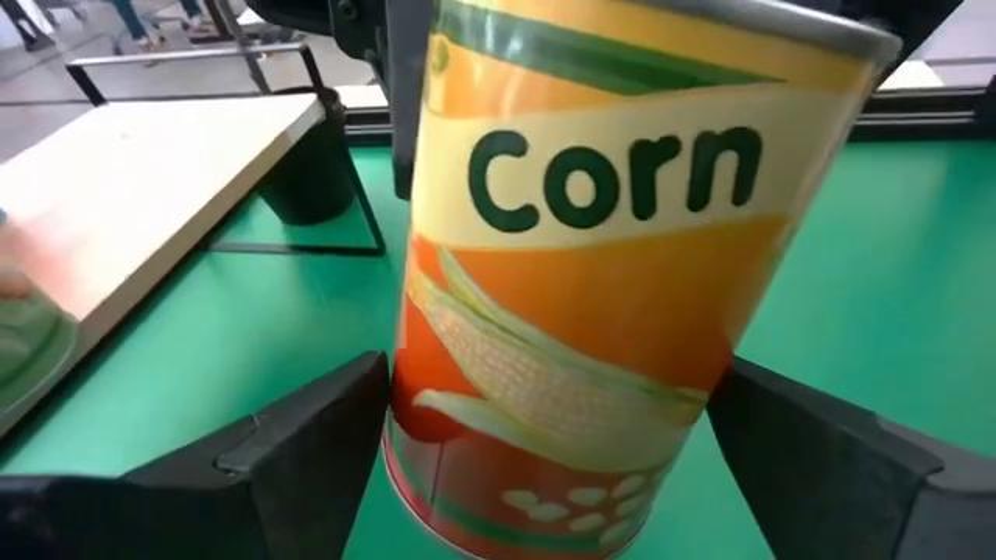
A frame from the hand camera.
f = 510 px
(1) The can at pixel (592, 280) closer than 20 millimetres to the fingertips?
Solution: nope
